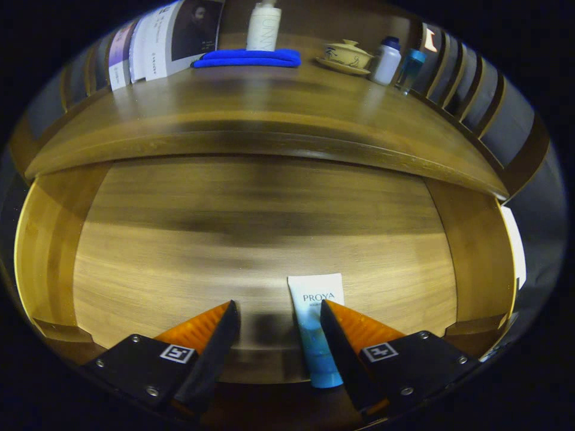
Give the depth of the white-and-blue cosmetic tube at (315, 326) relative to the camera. 13.7 centimeters.
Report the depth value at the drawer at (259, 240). 17.7 centimeters.
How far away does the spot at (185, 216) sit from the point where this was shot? 17.8 centimeters.
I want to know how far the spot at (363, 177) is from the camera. 23.5 centimeters.
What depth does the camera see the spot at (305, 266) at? 17.0 centimeters.
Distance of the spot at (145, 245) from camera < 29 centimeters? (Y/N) Y.
